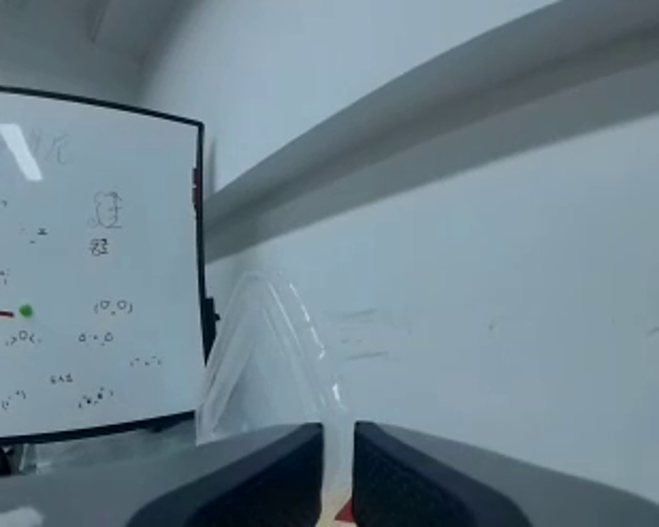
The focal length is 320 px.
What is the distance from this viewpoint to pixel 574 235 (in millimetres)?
441

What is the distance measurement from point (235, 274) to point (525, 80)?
3.342ft

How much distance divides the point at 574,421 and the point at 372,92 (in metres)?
0.672

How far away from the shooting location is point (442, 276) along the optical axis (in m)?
0.605

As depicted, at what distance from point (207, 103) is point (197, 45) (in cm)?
44.6

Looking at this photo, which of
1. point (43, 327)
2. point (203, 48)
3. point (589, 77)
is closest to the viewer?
point (589, 77)

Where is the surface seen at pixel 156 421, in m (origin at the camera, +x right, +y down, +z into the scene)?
(-0.436, 0.395, 0.709)

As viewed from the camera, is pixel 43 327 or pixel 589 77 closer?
pixel 589 77

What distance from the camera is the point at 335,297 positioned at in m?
0.796

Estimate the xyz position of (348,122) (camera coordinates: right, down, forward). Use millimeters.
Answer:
(39, -296, 642)

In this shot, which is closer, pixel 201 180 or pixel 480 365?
pixel 480 365

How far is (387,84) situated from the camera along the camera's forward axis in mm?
527

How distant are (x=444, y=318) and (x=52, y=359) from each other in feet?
2.842

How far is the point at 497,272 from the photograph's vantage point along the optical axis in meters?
0.529

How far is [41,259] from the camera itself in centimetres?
61.5

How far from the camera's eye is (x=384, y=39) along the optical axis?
526mm

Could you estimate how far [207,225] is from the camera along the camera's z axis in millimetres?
1242
